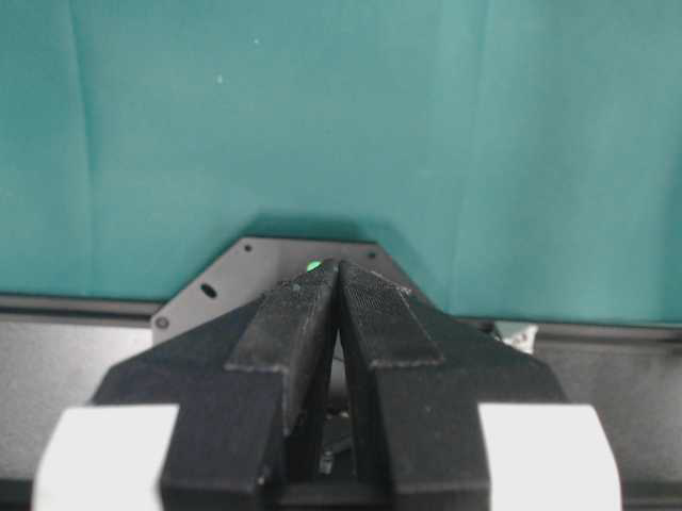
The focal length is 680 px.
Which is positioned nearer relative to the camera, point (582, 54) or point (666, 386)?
point (582, 54)

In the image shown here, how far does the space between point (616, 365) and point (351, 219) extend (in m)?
0.22

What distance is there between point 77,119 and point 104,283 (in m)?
0.11

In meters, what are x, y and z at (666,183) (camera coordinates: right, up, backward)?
(0.220, 0.044, -0.441)

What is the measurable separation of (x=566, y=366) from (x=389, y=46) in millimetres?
259

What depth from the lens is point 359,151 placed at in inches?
17.02

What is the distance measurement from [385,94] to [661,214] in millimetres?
202

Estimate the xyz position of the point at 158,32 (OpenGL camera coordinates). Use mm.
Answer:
(-102, 131, -406)

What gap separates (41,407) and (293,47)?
0.32m

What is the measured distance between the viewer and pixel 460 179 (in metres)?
0.44

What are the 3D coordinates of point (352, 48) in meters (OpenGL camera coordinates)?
(0.014, 0.123, -0.409)

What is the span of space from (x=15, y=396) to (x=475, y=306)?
0.34 metres

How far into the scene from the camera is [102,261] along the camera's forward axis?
0.46 m

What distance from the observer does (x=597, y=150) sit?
433 mm

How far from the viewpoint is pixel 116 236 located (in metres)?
0.45

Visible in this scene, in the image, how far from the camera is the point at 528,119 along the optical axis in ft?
1.40

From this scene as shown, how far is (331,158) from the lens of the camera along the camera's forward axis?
43.4 cm

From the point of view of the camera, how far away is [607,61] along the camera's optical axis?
1.355ft

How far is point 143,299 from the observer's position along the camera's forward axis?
0.47 m

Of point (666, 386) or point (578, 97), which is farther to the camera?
point (666, 386)

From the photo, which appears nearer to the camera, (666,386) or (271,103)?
(271,103)
